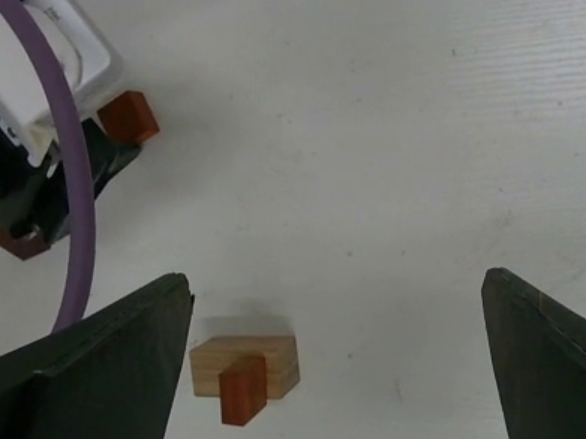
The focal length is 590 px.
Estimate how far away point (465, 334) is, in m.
0.340
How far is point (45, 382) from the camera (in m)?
0.081
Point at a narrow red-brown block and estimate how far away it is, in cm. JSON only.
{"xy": [242, 381], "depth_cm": 32.0}
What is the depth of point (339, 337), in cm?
36.3
